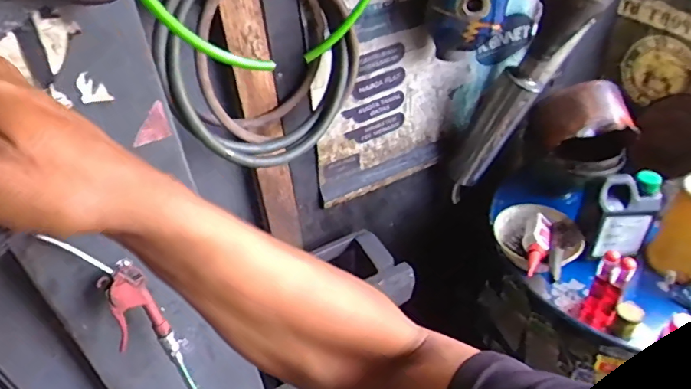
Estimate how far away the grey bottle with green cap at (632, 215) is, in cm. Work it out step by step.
Endpoints: (626, 173), (626, 255)
Actual size: about 14.5 cm
Apparent size = 255 - 173 = 82 px
Focal length: about 490 px
Distance from the camera = focal length * actual size / apparent size = 490 * 14.5 / 82 = 86.6 cm
